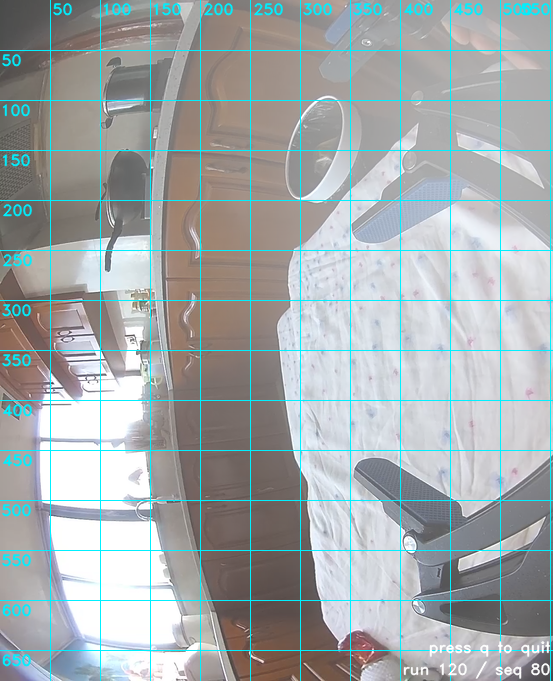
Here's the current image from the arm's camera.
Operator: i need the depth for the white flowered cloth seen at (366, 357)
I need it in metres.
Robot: 0.305
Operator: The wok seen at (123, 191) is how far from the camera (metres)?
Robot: 0.659
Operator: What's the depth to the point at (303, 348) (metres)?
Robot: 0.450
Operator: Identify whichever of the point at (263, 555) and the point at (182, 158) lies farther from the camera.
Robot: point at (263, 555)
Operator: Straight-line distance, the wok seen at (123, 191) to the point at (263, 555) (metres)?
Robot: 1.829
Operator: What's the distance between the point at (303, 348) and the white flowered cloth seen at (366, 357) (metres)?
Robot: 0.158
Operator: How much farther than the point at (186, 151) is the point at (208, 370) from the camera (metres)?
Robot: 0.958
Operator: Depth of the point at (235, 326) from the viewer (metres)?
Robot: 1.174
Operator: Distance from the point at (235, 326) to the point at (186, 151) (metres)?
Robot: 0.790
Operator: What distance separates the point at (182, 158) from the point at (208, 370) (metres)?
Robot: 1.129
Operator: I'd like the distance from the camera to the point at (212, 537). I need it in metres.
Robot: 1.150
